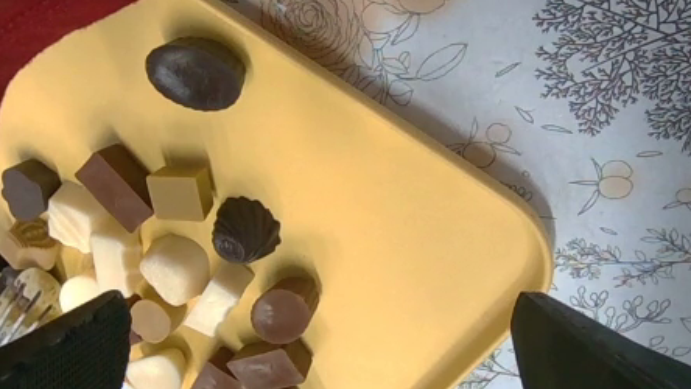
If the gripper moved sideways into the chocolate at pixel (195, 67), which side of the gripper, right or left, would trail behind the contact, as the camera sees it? Right
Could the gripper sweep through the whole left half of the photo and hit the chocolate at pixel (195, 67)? Yes
